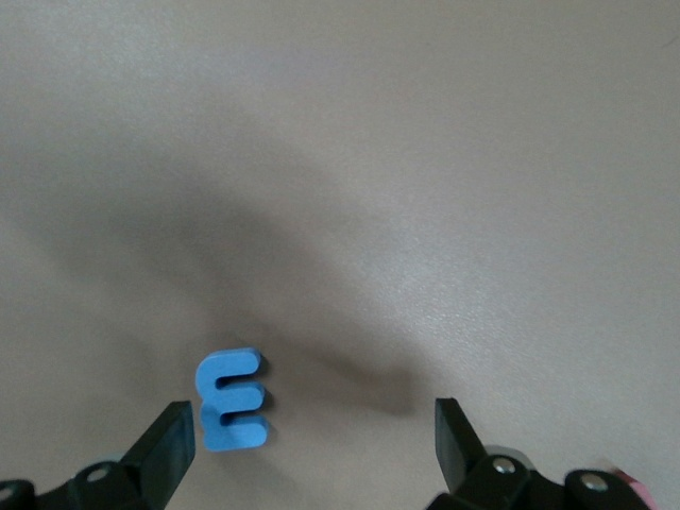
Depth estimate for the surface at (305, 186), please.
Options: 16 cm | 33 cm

16 cm

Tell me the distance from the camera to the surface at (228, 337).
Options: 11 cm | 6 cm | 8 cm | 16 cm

16 cm

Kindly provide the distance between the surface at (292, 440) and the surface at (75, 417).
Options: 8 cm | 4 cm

8 cm

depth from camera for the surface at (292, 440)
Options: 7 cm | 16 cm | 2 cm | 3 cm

16 cm

